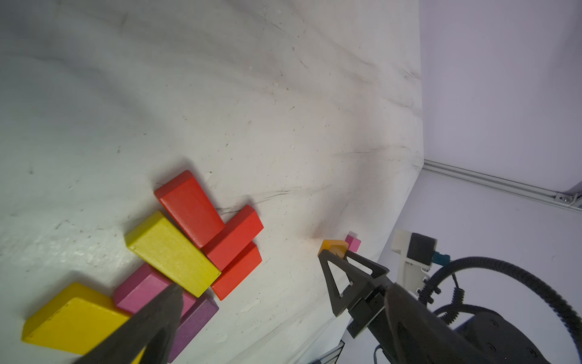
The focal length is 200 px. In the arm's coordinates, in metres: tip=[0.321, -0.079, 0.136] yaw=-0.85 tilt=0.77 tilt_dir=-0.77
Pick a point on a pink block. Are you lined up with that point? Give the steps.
Pink block: at (144, 284)
Where the gripper would land if lowered straight down: (194, 206)
Offset right in the picture ≈ -0.046 m
Offset up in the picture ≈ -0.045 m
Picture right, in the arm's axes = (cos(yaw), sin(yaw)) = (cos(-0.85), sin(-0.85)) = (0.660, -0.751)
Picture up, in the arm's axes = (-sin(yaw), cos(yaw)) = (0.751, 0.660)
Move = offset right * picture right + offset up * picture up = -0.046 * (0.660, -0.751) + (-0.045) * (0.751, 0.660) = (-0.064, 0.005) m
Goal = tip + move = (0.321, -0.079) + (-0.064, 0.005) = (0.257, -0.074) m
Distance to move = sqrt((-0.064)^2 + 0.005^2) = 0.064 m
Lined up (within 0.02 m)? 0.064 >= 0.02, so no
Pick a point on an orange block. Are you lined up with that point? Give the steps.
Orange block: at (247, 259)
Where the gripper would land if lowered straight down: (194, 206)
Offset right in the picture ≈ 0.044 m
Offset up in the picture ≈ -0.083 m
Picture right, in the arm's axes = (cos(yaw), sin(yaw)) = (cos(-0.85), sin(-0.85)) = (0.660, -0.751)
Picture up, in the arm's axes = (-sin(yaw), cos(yaw)) = (0.751, 0.660)
Move = offset right * picture right + offset up * picture up = 0.044 * (0.660, -0.751) + (-0.083) * (0.751, 0.660) = (-0.033, -0.088) m
Goal = tip + move = (0.321, -0.079) + (-0.033, -0.088) = (0.288, -0.167) m
Distance to move = sqrt((-0.033)^2 + (-0.088)^2) = 0.094 m
Lined up (within 0.02 m)? 0.094 >= 0.02, so no
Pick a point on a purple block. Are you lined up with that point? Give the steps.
Purple block: at (197, 317)
Where the gripper would land if lowered straight down: (194, 206)
Offset right in the picture ≈ -0.017 m
Offset up in the picture ≈ -0.113 m
Picture right, in the arm's axes = (cos(yaw), sin(yaw)) = (cos(-0.85), sin(-0.85)) = (0.660, -0.751)
Picture up, in the arm's axes = (-sin(yaw), cos(yaw)) = (0.751, 0.660)
Move = offset right * picture right + offset up * picture up = -0.017 * (0.660, -0.751) + (-0.113) * (0.751, 0.660) = (-0.096, -0.062) m
Goal = tip + move = (0.321, -0.079) + (-0.096, -0.062) = (0.225, -0.141) m
Distance to move = sqrt((-0.096)^2 + (-0.062)^2) = 0.114 m
Lined up (within 0.02 m)? 0.114 >= 0.02, so no
